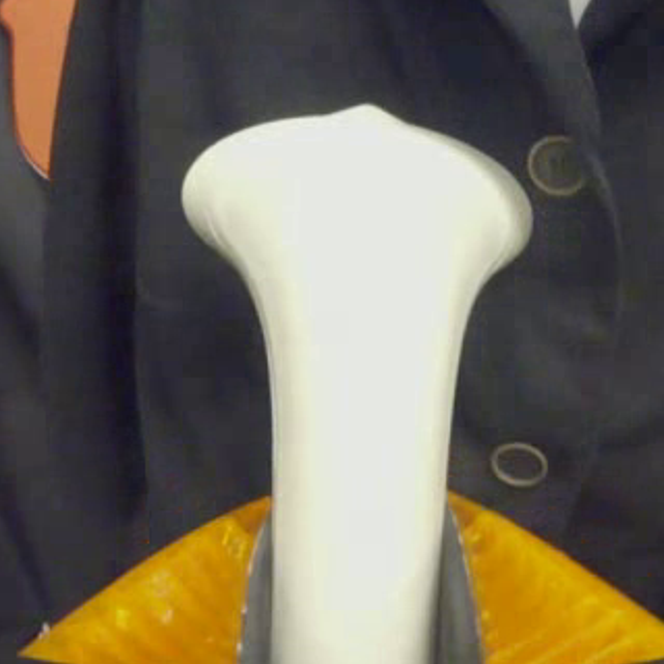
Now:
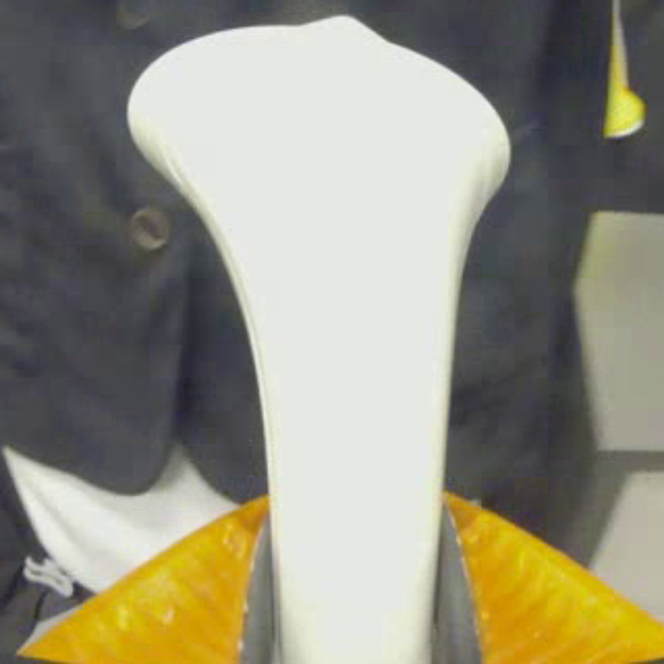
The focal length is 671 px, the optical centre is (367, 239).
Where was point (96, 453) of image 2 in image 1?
out of view
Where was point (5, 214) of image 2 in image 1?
hidden
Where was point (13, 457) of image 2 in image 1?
hidden
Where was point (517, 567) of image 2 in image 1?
on the gripper
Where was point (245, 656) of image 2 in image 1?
on the gripper
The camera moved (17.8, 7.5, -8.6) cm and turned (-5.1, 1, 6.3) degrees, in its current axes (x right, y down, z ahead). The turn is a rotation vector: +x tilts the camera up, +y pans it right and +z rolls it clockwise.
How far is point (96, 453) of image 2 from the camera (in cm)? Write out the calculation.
Match in image 1: out of view, so can't triangulate
Depth: about 38.2 cm
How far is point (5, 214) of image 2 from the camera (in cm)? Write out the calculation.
Match in image 1: hidden, so can't triangulate
Depth: about 34.5 cm
